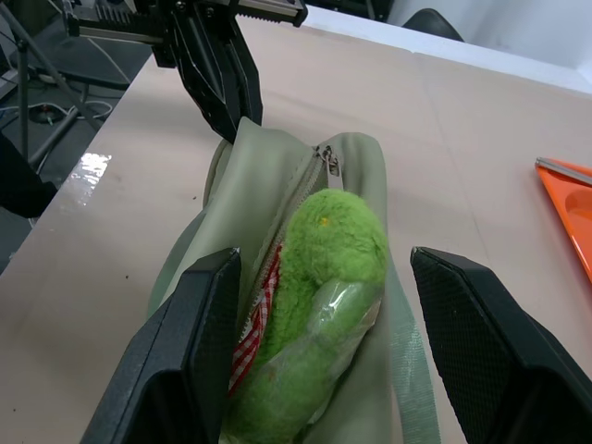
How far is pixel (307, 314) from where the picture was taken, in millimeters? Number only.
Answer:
97
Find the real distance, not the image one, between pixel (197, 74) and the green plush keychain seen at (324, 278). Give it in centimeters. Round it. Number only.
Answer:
11
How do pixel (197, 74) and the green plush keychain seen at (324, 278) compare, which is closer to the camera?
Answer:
green plush keychain seen at (324, 278)
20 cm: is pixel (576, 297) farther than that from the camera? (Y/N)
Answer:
Y
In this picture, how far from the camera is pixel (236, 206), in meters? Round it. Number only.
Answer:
0.12
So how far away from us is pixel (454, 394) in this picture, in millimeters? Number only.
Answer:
77
